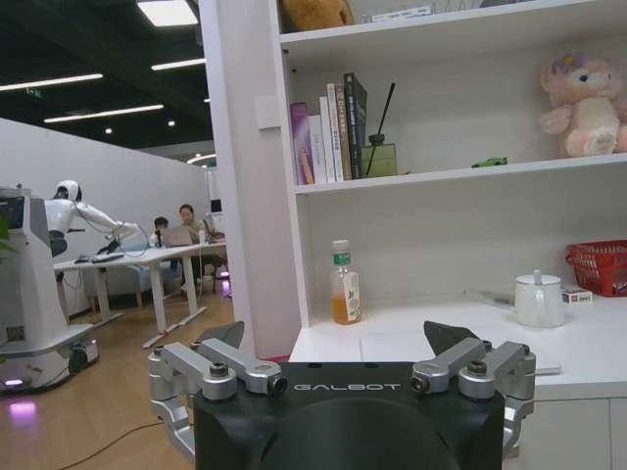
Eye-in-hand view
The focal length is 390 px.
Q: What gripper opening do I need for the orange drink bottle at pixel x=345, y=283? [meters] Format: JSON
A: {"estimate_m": 0.066}
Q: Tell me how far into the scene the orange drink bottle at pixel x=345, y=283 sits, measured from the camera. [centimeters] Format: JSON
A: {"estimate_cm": 92.4}
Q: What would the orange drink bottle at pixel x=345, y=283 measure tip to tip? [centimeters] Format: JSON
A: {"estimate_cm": 20.6}
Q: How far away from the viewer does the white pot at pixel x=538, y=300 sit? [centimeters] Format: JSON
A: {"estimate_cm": 78.5}
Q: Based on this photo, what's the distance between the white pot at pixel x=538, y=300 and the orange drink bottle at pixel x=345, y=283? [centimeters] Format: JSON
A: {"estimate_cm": 41.0}
